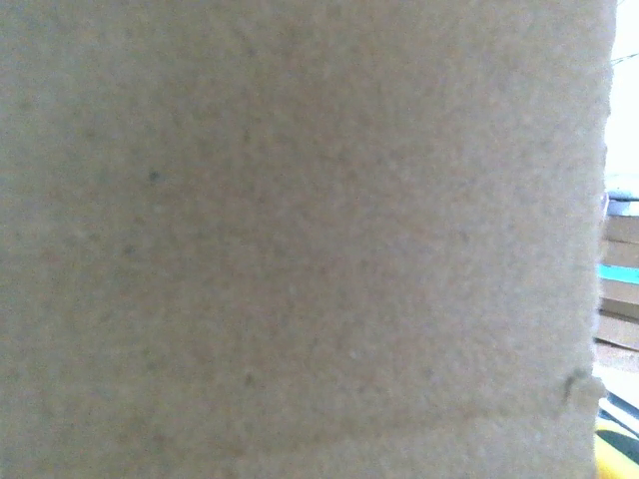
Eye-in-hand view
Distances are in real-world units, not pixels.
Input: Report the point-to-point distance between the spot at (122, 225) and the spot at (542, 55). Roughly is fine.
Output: 6 cm
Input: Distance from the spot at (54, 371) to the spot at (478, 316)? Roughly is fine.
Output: 5 cm
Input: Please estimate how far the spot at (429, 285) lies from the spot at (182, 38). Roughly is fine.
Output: 4 cm
